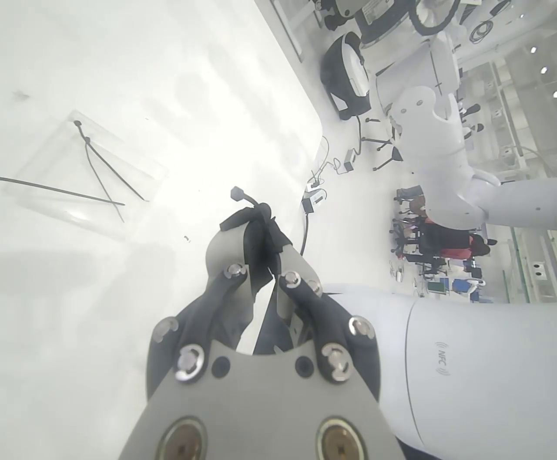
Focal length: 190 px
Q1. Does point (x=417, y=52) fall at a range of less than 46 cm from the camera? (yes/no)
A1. Yes.

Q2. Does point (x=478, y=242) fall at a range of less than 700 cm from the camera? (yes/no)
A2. Yes.

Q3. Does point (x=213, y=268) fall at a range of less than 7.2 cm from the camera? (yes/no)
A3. No.

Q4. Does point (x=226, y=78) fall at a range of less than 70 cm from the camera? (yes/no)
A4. Yes.

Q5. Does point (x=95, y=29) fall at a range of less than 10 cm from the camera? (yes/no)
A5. No.

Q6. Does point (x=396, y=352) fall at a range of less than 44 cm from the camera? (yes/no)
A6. Yes.

